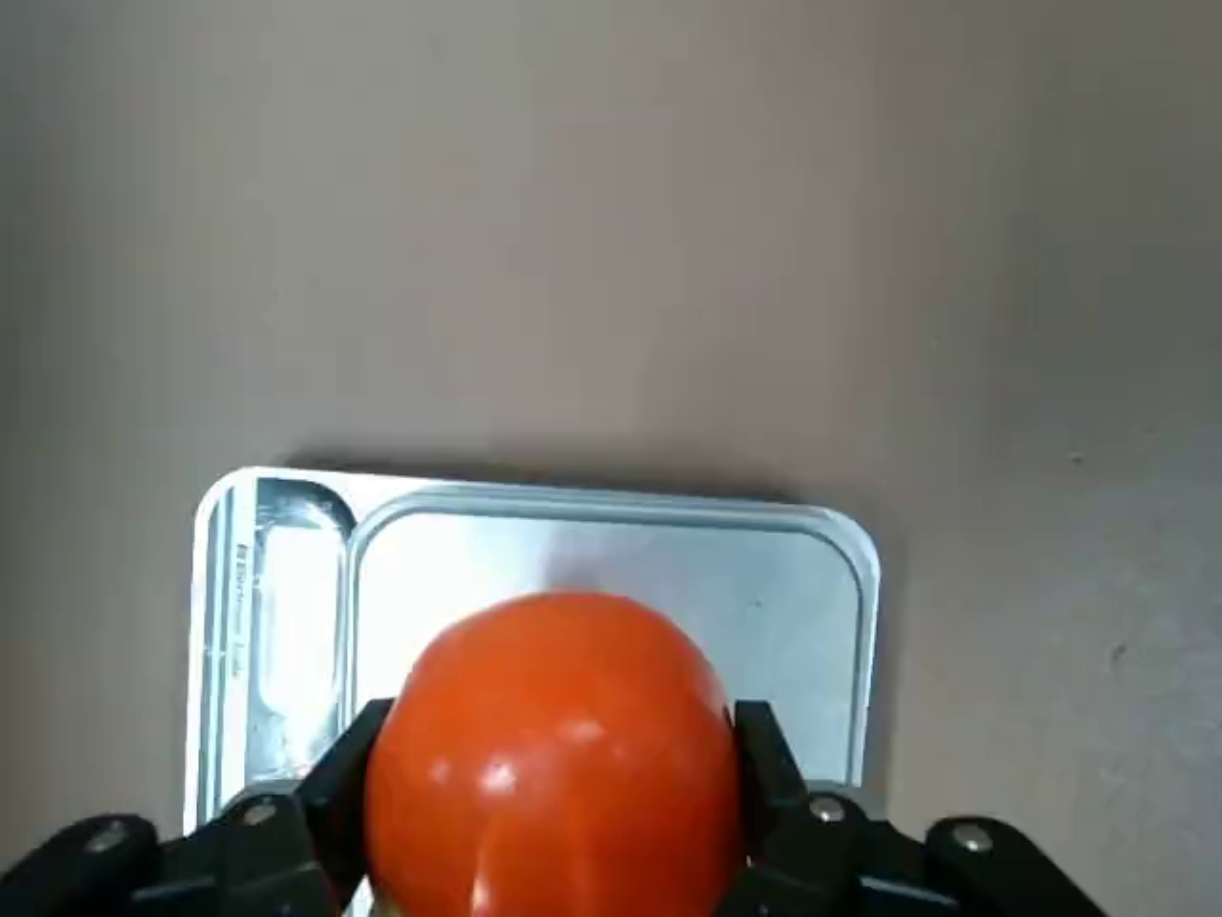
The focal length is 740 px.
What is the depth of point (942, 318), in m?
0.231
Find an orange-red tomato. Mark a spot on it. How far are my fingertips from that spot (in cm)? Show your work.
Where the fingertips would meet: pixel (572, 720), depth ≈ 15.6 cm
Orange-red tomato: pixel (554, 778), depth ≈ 11.4 cm
Ahead = object depth − fingertip depth = 11.4 − 15.6 = -4.2 cm
Right of the fingertips ≈ -0.1 cm
Down from the fingertips ≈ -0.6 cm
Straight-line distance = √(ahead² + right² + down²) = √((-4.2)² + (-0.1)² + (-0.6)²) = 4.2 cm
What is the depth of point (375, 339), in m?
0.235
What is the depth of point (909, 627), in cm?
23.6
